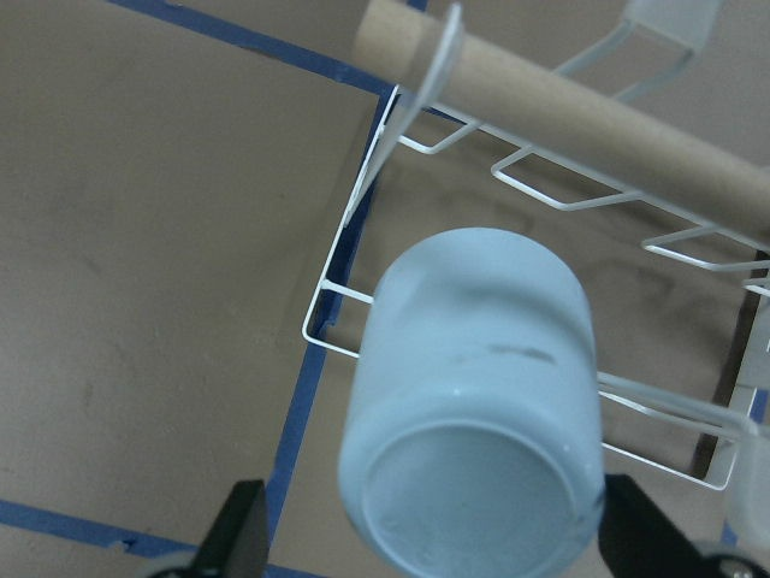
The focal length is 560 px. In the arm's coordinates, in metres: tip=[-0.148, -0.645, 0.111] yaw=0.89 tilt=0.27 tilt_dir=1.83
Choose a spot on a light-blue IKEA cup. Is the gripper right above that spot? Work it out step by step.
Light-blue IKEA cup: at (472, 472)
Going straight down, the gripper lands at: (428, 490)
Error right in the image ≈ -0.001 m
Error up in the image ≈ 0.015 m
Image right, in the arm's axes = (cos(yaw), sin(yaw)) = (cos(0.89), sin(0.89)) = (0.629, 0.777)
Image up, in the arm's axes = (-sin(yaw), cos(yaw)) = (-0.777, 0.629)
Move = error right × image right + error up × image up = -0.001 × (0.629, 0.777) + 0.015 × (-0.777, 0.629) = (-0.012, 0.009) m
Goal = tip + move = (-0.148, -0.645) + (-0.012, 0.009) = (-0.160, -0.636) m
Length of the move = √((-0.012)² + 0.009²) = 0.015 m
Lined up (within 0.02 m)? 0.015 < 0.02, so yes
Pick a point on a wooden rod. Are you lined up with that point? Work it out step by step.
Wooden rod: at (501, 89)
Going straight down, the gripper lands at: (428, 490)
Error right in the image ≈ 0.001 m
Error up in the image ≈ 0.087 m
Image right, in the arm's axes = (cos(yaw), sin(yaw)) = (cos(0.89), sin(0.89)) = (0.629, 0.777)
Image up, in the arm's axes = (-sin(yaw), cos(yaw)) = (-0.777, 0.629)
Move = error right × image right + error up × image up = 0.001 × (0.629, 0.777) + 0.087 × (-0.777, 0.629) = (-0.067, 0.055) m
Goal = tip + move = (-0.148, -0.645) + (-0.067, 0.055) = (-0.215, -0.590) m
Length of the move = √((-0.067)² + 0.055²) = 0.087 m
Lined up (within 0.02 m)? 0.087 ≥ 0.02, so no
